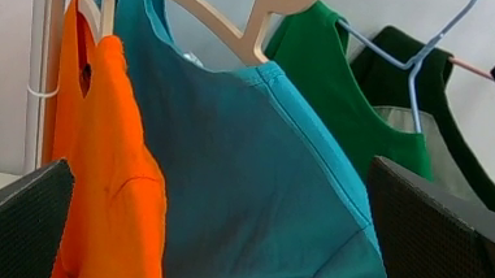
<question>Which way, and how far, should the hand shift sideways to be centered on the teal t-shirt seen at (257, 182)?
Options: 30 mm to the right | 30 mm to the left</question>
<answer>30 mm to the right</answer>
